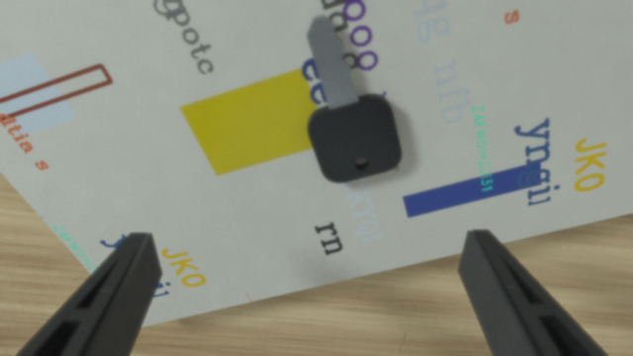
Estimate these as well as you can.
(1) Tell me the sideways distance I'd have to cover to line up with the book.
Solution: Close to 1.9 cm left.
(2) Lateral offset direction of point (259, 319) relative to the TCP: left or right?
Solution: Left!
(3) Along the tool's pointing axis, how far past the tip is the key?
Solution: Approximately 2.1 cm.
(4) quick check: point (426, 297) left or right of the tool tip
Solution: Looks like right.
(5) With respect to the gripper, is point (122, 216) located on the left or on the right?
Solution: Left!
(6) Along the gripper's pointing direction, how far is the fingertip plane from the book?
Solution: Close to 2.5 cm.
(7) Could you estimate how far point (259, 319) is from the camera?
Solution: About 16.9 cm from the camera.
